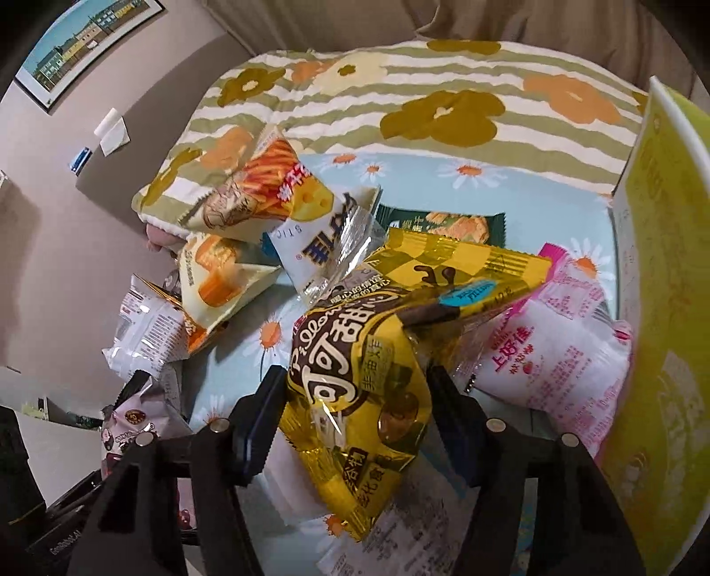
Which is nearest the camera out of the yellow snack bag located at (382, 355) and the spot at pixel (242, 356)?
the yellow snack bag located at (382, 355)
what depth is the spot at pixel (265, 277) at
(in cm)
18.5 centimeters
What's the distance between the spot at pixel (345, 306) and the yellow snack bag located at (382, 355) (cm)?
2.7 centimeters
